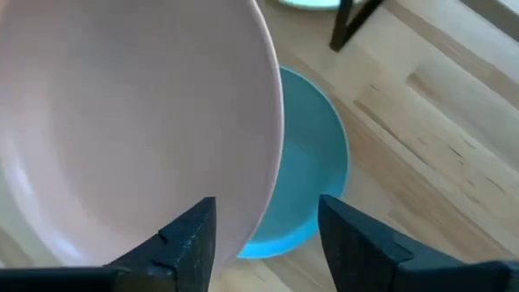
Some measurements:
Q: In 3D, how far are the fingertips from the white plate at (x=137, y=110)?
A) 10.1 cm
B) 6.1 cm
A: A)
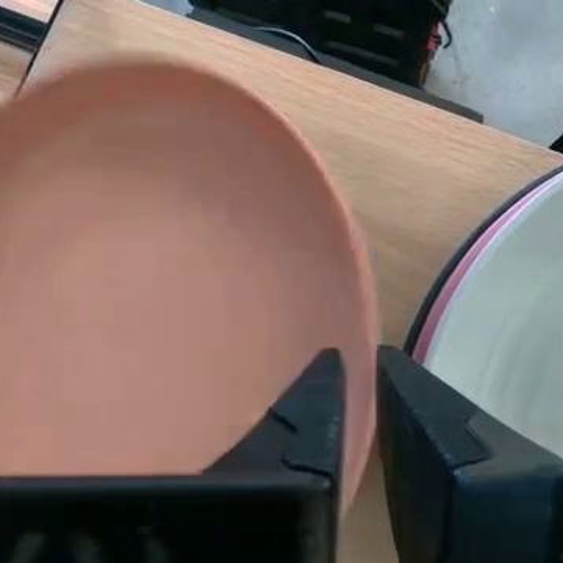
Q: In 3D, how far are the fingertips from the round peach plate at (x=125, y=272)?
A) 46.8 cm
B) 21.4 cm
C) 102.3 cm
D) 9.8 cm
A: D)
